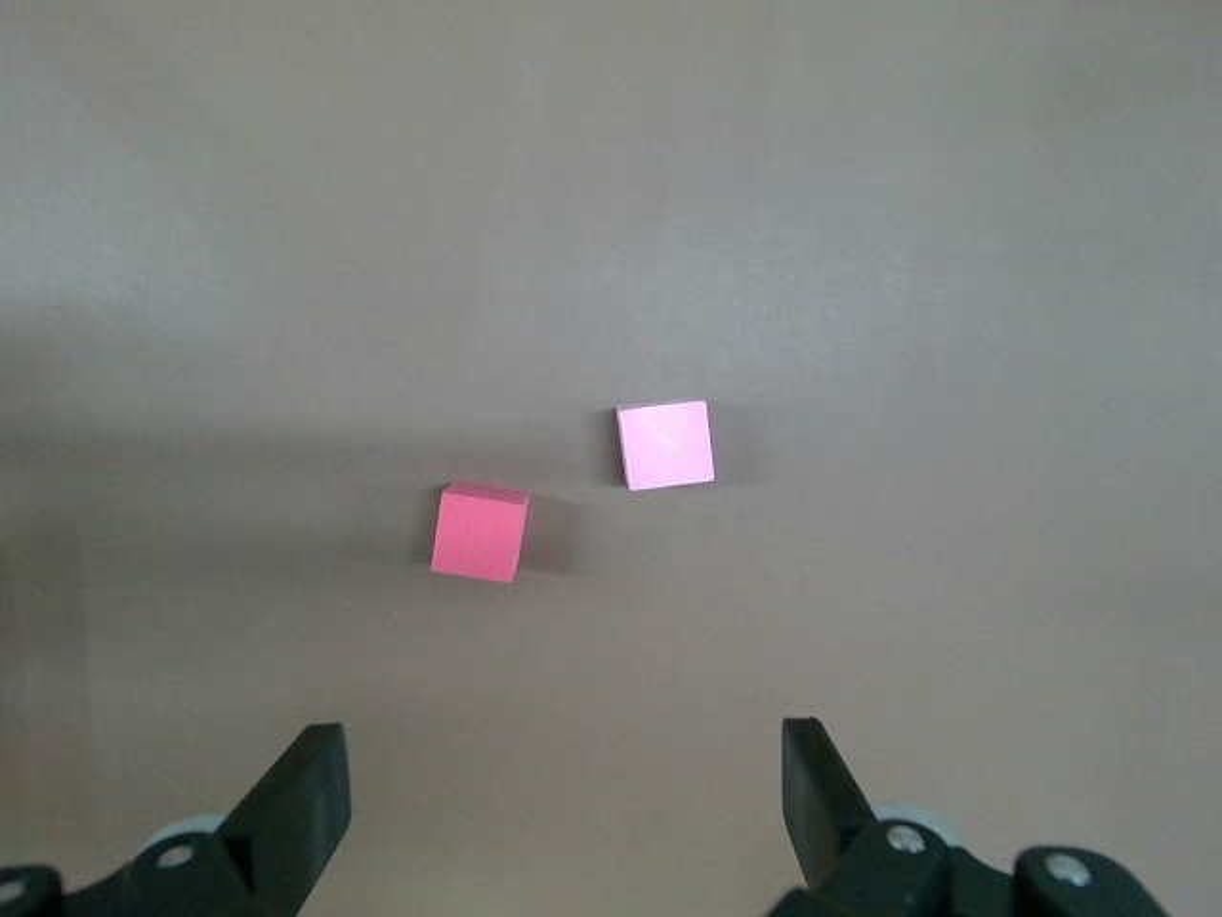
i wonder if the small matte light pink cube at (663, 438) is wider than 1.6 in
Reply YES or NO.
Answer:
YES
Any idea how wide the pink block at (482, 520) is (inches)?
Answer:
2.4
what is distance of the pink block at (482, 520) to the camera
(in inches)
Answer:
21.1
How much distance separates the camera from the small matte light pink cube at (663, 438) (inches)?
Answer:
21.0
